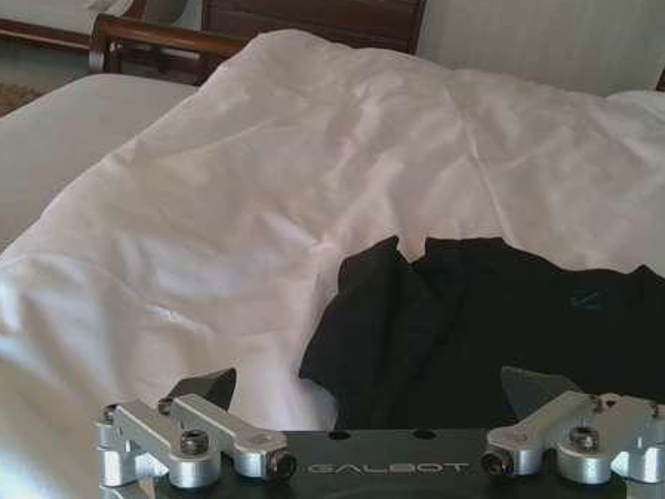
Tell me the distance from the camera to the bed at column 351, row 166. Tell me briefly. I'd estimate 78.5 centimetres.
Tell me the distance from the camera to the surface at column 280, row 22. Tell me briefly. I'd estimate 303.0 centimetres.
Tell me the distance from the camera to the surface at column 172, row 163. Tell me briefly. I'd estimate 64.6 centimetres.
Tell me the distance from the camera to the surface at column 396, row 80. Tell me briefly. I'd estimate 127.0 centimetres.
Tell me the distance from the camera to the surface at column 513, row 82. Tell me briefly. I'd estimate 156.2 centimetres.
Tell me the distance from the camera to the surface at column 18, row 342. Tell me briefly. I'd estimate 35.8 centimetres.
How far does the surface at column 172, row 163 sit from the bed at column 351, row 166? Tell me briefly. roughly 24.6 centimetres
How far off is the surface at column 18, row 342 from the surface at column 329, row 193? Tell me briefly. The distance is about 41.9 centimetres.
